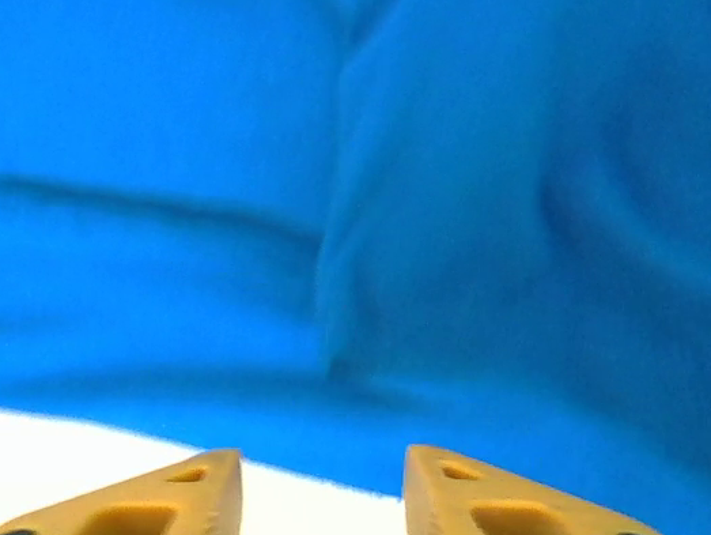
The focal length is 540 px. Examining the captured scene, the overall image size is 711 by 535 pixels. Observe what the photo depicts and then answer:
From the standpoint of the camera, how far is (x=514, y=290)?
0.140 metres

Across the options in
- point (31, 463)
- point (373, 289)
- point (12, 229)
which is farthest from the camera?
point (31, 463)

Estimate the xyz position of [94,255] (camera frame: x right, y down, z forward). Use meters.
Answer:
(-0.083, -0.004, 0.164)

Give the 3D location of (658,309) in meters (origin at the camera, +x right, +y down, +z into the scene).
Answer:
(0.072, 0.010, 0.131)

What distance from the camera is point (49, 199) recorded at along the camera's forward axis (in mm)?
166

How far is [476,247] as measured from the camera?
0.462 feet

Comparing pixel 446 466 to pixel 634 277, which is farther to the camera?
pixel 634 277

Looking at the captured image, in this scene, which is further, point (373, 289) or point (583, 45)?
point (373, 289)

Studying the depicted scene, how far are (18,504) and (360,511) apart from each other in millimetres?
138

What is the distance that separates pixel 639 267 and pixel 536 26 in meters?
0.062

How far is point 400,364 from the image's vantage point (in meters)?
0.151

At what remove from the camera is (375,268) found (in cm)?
14.7

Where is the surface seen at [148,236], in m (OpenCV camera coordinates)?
(-0.063, -0.009, 0.159)

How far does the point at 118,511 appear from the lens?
69mm

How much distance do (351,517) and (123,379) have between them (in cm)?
8.6

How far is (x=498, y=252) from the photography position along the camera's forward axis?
14.0 cm

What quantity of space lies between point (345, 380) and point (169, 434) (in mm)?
66

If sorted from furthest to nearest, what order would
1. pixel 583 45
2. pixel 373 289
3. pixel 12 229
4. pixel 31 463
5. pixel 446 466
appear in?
pixel 31 463 > pixel 12 229 > pixel 373 289 > pixel 583 45 > pixel 446 466

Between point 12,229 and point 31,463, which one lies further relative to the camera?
point 31,463

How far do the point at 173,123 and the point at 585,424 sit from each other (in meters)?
0.139

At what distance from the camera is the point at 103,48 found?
15.5 centimetres

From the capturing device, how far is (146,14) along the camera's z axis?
15.0 centimetres

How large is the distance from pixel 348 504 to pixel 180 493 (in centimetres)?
10.1
